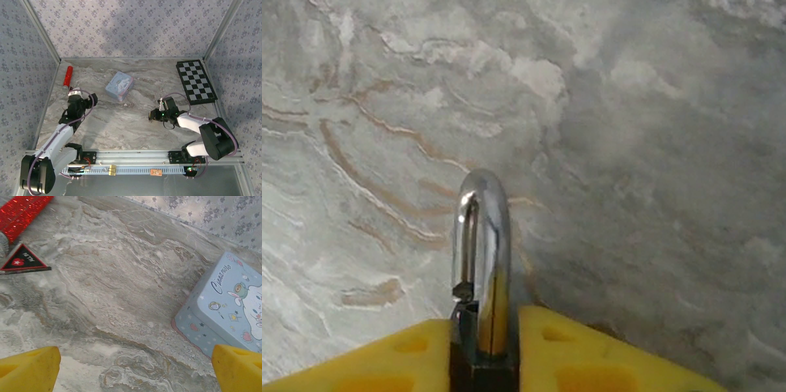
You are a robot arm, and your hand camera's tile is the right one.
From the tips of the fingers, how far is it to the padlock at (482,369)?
10mm.
